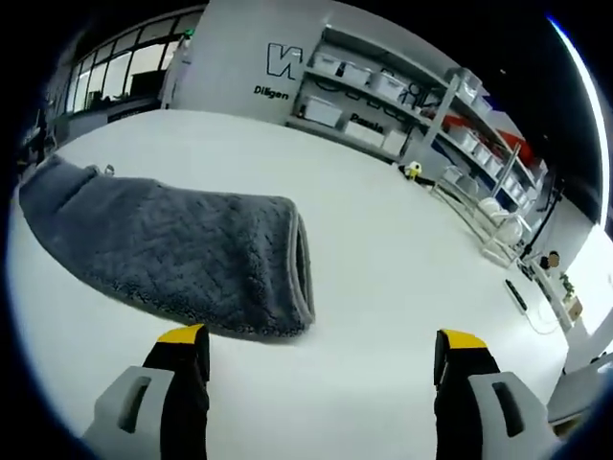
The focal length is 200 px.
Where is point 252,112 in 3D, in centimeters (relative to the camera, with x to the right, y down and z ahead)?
(-84.2, -162.1, 214.0)

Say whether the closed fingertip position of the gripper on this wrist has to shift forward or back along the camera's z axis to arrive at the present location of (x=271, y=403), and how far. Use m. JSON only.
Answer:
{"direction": "back", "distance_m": 0.030}

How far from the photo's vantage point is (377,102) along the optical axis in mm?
2084

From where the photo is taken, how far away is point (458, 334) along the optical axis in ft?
0.280

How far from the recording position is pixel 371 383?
0.422 ft

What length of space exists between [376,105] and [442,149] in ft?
4.008

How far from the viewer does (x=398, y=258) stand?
0.287m

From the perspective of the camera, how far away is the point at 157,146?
12.76 inches

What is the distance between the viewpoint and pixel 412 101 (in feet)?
6.755

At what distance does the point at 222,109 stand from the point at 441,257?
2.814 m

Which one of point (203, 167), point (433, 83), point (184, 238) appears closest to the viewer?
point (184, 238)

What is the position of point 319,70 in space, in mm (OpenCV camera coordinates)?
(15, -1723, 1544)

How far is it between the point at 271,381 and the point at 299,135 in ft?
2.832

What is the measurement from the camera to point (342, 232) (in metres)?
0.289

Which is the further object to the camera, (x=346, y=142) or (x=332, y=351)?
(x=346, y=142)

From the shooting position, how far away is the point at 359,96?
2.050m

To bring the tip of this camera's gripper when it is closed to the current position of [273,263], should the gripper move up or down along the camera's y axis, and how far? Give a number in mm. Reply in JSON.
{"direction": "up", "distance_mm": 35}

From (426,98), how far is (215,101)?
2.811 metres

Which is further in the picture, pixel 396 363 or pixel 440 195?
pixel 440 195

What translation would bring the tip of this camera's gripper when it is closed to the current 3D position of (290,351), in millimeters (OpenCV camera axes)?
(-32, 29, 7)

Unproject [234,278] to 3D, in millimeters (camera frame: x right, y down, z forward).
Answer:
(-68, 32, 153)

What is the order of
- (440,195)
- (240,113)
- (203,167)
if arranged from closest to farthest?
1. (203,167)
2. (440,195)
3. (240,113)

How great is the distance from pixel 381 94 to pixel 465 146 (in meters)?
1.276

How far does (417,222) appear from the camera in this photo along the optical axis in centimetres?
43.8

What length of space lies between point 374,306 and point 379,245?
0.119 m

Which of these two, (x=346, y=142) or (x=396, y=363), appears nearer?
(x=396, y=363)

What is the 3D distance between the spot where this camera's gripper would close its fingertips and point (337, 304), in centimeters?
5.9
